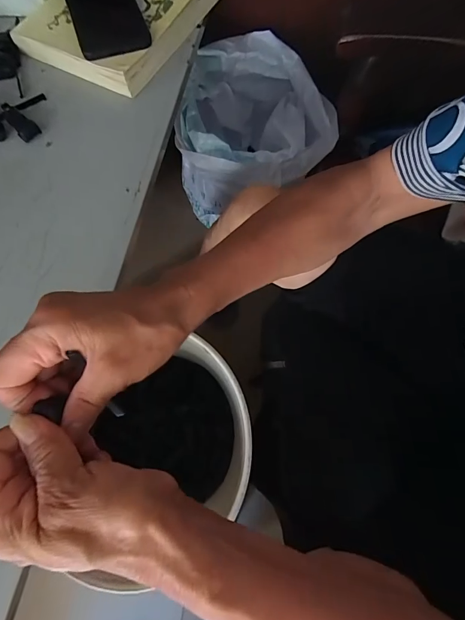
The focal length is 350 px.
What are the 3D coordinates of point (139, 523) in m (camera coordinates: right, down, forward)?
(-0.044, 0.096, 0.174)

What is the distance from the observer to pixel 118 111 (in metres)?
0.367

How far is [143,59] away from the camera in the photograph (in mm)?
358

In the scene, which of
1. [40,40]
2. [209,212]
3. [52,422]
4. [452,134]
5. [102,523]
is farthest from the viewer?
[209,212]

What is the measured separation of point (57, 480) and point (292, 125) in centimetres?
66.3

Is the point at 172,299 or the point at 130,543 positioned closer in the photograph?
the point at 130,543

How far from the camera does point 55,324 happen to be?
0.583 ft

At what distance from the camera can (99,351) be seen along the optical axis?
0.190 meters

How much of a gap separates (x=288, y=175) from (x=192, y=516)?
535mm

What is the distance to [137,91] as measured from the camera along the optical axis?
0.365 m

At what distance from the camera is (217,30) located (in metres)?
0.611

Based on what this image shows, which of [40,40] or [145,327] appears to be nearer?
[145,327]

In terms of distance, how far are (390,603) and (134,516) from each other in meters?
0.172

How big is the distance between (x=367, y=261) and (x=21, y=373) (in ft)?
1.286

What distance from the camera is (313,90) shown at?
23.31 inches

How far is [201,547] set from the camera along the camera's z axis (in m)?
0.186

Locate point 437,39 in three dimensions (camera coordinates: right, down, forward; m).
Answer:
(0.280, -0.376, 0.457)

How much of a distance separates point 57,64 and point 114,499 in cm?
45.7

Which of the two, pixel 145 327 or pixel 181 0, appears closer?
pixel 145 327

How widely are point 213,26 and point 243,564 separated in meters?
0.777

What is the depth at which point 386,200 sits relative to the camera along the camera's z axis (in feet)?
0.958

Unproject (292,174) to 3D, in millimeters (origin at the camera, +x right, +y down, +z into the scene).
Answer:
(101, -242, 592)

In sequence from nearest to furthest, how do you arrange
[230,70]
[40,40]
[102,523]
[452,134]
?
[102,523], [452,134], [40,40], [230,70]
